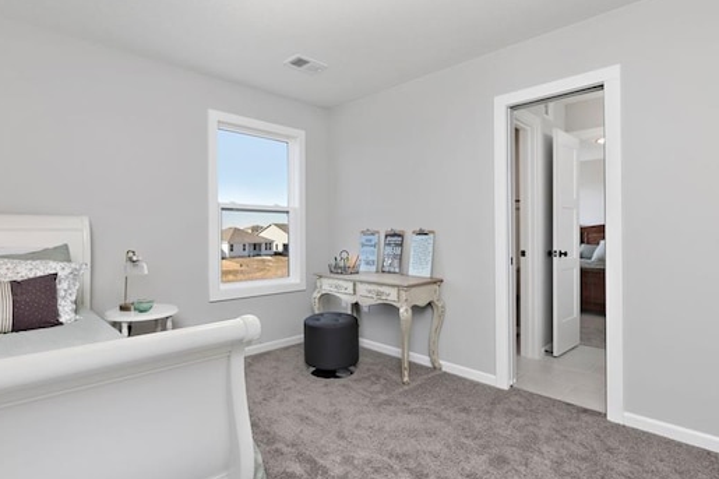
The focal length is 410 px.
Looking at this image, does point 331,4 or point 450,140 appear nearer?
point 331,4

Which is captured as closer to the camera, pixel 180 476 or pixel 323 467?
pixel 180 476

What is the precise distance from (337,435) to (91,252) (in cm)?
203

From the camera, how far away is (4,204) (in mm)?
2386

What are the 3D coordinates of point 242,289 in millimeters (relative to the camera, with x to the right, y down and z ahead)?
(-1052, 446, 3601)

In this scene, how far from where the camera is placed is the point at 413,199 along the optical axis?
3560mm

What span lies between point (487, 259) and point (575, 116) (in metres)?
3.21

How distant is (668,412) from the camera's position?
7.68ft

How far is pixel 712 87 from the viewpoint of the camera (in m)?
2.20

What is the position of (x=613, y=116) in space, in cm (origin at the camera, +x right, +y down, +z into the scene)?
(149, -72, 248)

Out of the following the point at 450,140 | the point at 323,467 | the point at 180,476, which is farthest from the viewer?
the point at 450,140

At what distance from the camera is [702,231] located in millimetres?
2234

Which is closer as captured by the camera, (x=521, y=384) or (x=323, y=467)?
(x=323, y=467)

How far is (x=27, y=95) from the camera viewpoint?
8.08 ft

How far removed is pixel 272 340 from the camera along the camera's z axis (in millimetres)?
3812

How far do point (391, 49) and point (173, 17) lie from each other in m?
1.45

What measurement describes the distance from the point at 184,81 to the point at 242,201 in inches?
43.4

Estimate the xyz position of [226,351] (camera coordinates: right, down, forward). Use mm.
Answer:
(-391, 327, 1186)

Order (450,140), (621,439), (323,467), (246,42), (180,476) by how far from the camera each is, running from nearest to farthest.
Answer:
(180,476) → (323,467) → (621,439) → (246,42) → (450,140)

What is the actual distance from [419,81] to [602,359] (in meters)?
2.86

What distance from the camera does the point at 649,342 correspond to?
7.87 ft

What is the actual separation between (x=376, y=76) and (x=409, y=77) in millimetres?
287

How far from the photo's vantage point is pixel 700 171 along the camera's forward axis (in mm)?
2235
